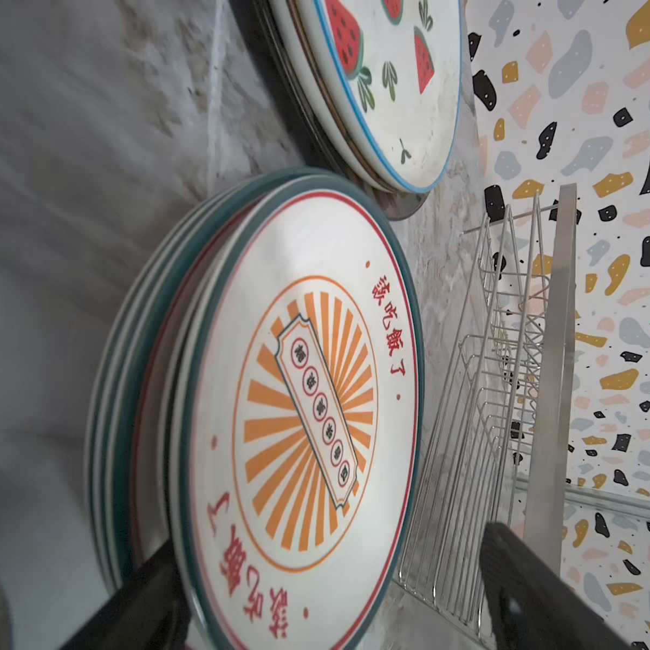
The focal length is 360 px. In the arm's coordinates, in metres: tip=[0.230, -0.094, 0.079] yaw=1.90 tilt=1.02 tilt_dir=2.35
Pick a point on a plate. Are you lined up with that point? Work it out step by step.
Plate: at (292, 425)
Where the gripper would land, going straight down: (243, 512)
Gap right in the image ≈ 0.035 m
Gap up in the image ≈ 0.015 m
Image right, in the arm's axes = (cos(yaw), sin(yaw)) = (cos(1.90), sin(1.90)) = (-0.323, 0.946)
Image up, in the arm's axes = (-sin(yaw), cos(yaw)) = (-0.946, -0.323)
Move = gap right × image right + gap up × image up = 0.035 × (-0.323, 0.946) + 0.015 × (-0.946, -0.323) = (-0.025, 0.028) m
Target = tip + move = (0.230, -0.094) + (-0.025, 0.028) = (0.205, -0.066) m
Distance to move = √((-0.025)² + 0.028²) = 0.038 m
Lined up (within 0.02 m)? 0.038 ≥ 0.02, so no
